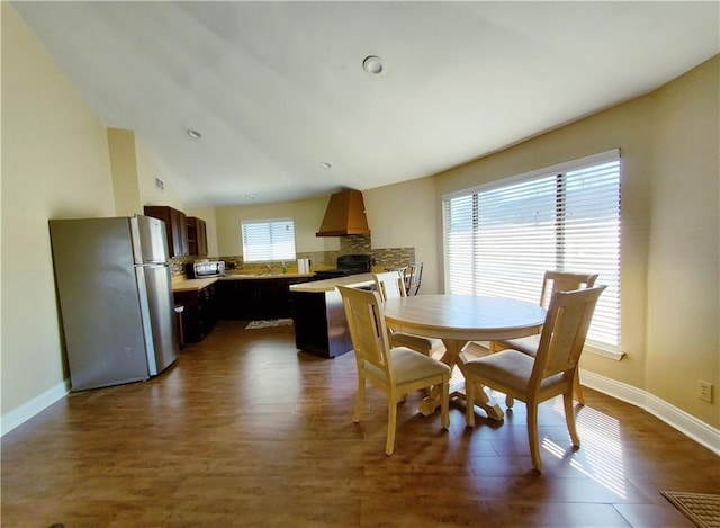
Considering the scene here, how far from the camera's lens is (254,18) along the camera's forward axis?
1976 mm

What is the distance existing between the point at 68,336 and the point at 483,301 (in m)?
3.72

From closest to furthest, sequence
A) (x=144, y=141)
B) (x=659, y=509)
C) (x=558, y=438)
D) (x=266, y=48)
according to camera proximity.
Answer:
(x=659, y=509) < (x=558, y=438) < (x=266, y=48) < (x=144, y=141)

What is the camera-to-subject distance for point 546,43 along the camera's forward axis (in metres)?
1.75

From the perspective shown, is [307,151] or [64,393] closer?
[64,393]

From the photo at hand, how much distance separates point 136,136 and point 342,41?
125 inches

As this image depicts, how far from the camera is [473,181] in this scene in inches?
134

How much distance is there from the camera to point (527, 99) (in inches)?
86.7

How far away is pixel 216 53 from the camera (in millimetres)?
2346

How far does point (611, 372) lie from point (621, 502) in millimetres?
1233

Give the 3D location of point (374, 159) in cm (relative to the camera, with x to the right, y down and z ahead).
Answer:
(19, -139, 373)

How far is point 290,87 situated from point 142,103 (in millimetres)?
1833

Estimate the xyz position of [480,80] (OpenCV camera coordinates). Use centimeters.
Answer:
(92, -140, 213)

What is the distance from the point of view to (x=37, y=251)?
2.37m

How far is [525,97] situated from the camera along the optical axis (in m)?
2.18

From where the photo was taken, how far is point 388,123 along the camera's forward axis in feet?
9.51

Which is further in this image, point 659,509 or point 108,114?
point 108,114

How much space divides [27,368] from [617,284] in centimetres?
472

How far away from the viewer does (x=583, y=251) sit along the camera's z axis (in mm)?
2396

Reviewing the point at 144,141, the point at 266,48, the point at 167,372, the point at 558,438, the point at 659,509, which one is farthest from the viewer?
the point at 144,141

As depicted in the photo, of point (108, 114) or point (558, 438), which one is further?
point (108, 114)

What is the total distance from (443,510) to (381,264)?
368cm

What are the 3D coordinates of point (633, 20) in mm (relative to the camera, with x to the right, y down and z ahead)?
(1472, -1306, 1502)
